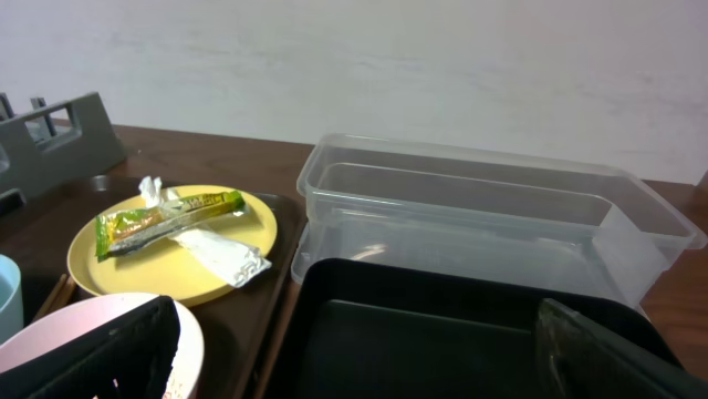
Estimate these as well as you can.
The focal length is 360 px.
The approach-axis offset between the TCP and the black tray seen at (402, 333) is 15.3 centimetres.
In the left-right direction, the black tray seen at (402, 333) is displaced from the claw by 4.2 centimetres right.
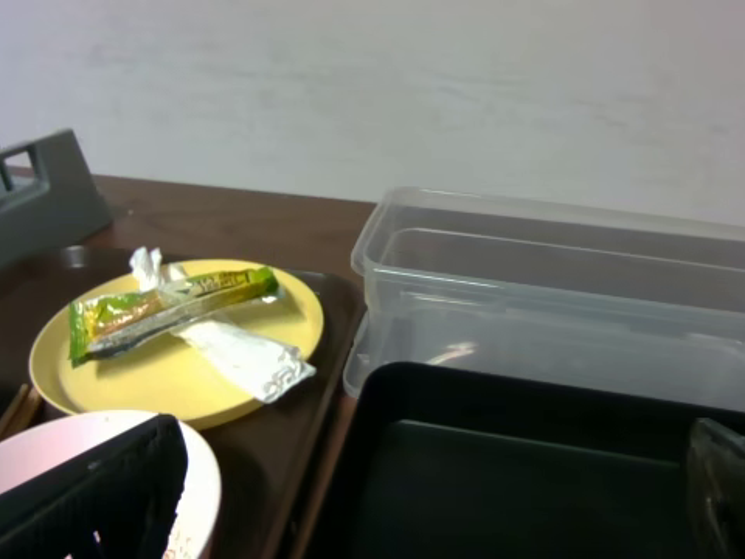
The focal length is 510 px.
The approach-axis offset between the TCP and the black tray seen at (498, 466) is 15.3 centimetres.
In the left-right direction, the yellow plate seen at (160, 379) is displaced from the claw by 17.6 centimetres left.
